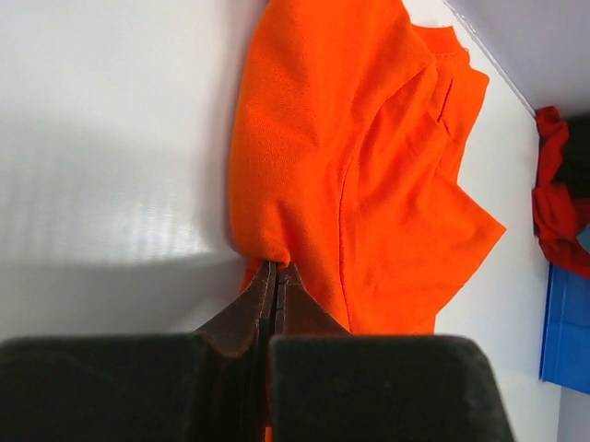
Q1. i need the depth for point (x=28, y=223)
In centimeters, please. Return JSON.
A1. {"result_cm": 10.1}

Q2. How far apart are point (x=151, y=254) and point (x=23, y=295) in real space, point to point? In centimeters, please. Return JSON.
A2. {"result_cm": 3.7}

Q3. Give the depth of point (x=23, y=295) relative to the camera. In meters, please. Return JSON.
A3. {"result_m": 0.101}

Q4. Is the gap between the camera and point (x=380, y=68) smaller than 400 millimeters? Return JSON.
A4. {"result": true}

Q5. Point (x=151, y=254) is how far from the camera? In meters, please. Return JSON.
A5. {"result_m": 0.124}

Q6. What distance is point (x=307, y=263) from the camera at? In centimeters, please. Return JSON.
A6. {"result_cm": 15.9}

